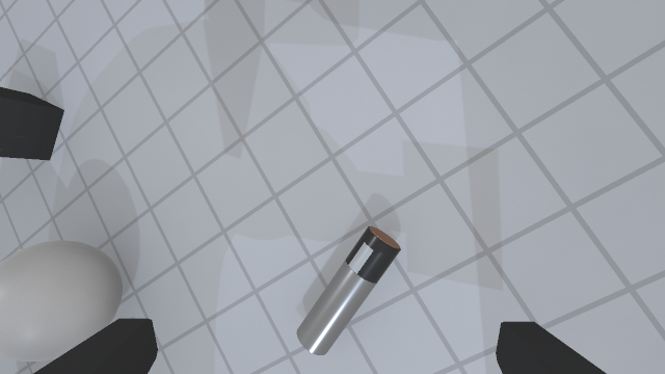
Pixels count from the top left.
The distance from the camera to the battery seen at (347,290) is 11.9 centimetres.
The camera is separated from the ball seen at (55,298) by 12.8 centimetres.
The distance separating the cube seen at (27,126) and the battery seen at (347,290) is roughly 17.7 centimetres.
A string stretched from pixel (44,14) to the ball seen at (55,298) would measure 15.7 centimetres.
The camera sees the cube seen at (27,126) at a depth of 16.7 centimetres.
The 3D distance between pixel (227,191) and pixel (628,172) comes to 14.7 centimetres.
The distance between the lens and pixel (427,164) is 12.4 centimetres.
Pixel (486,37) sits 11.9 centimetres from the camera.
